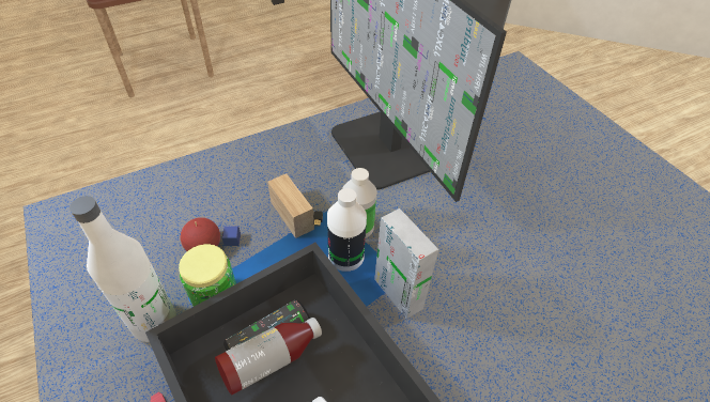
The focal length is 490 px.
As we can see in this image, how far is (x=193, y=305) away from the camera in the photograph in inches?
31.72

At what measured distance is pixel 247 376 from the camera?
2.182ft

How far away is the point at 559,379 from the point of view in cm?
76.6

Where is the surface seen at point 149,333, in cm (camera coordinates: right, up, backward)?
(-30.8, -19.7, -71.5)

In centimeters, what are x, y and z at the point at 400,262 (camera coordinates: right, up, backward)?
(6.9, -9.4, -74.9)

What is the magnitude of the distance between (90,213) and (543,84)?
110.9cm

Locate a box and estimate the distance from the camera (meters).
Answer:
(404, 262), 0.736 meters

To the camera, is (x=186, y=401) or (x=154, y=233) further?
(x=154, y=233)

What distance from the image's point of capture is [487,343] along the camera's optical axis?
2.627 feet

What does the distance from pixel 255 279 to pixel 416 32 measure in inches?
19.03

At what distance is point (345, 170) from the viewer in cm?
105.3

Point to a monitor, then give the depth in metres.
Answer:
(408, 65), 0.863 metres

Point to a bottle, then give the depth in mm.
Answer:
(122, 272), 646 mm

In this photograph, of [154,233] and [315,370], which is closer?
[315,370]

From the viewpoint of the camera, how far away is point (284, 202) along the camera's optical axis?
2.970ft

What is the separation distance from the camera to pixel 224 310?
30.67 inches

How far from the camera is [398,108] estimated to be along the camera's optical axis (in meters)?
0.95

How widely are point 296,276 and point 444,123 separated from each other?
0.36 meters

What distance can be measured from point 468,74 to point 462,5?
0.10 metres
